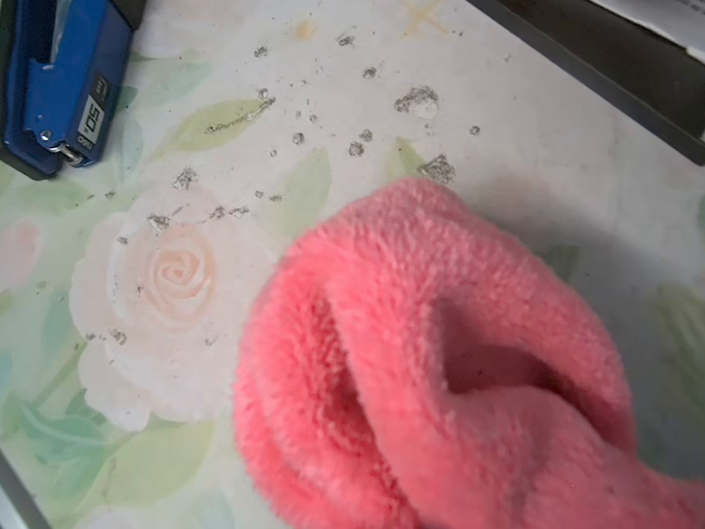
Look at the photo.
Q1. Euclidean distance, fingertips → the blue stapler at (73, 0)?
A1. About 269 mm

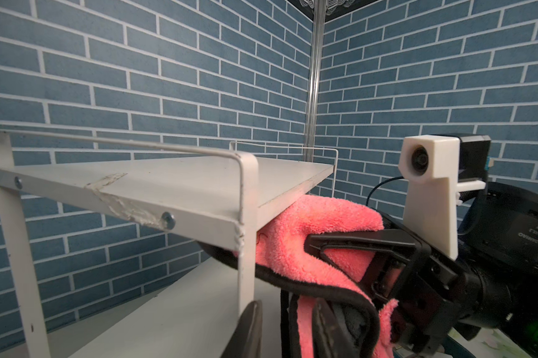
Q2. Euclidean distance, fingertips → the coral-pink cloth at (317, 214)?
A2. About 55 mm

